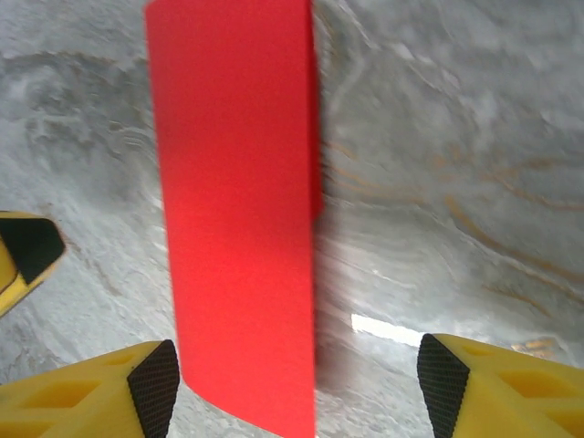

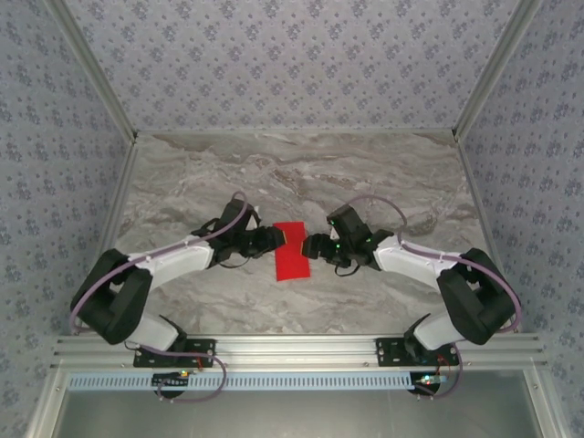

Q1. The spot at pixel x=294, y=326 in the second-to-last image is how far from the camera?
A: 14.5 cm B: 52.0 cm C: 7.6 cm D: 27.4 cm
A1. A

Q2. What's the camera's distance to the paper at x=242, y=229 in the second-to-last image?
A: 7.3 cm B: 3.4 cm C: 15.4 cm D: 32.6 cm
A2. C

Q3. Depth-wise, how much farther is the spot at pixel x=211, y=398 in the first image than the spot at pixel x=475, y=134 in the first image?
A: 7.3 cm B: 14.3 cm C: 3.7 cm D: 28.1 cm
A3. A

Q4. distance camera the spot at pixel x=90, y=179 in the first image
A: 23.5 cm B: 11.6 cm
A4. A

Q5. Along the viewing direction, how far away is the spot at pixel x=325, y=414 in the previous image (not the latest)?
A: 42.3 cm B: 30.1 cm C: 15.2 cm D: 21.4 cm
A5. C

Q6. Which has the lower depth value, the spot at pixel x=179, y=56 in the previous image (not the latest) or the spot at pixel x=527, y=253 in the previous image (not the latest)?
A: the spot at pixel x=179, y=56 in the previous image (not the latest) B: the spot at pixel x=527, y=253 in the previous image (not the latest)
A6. B

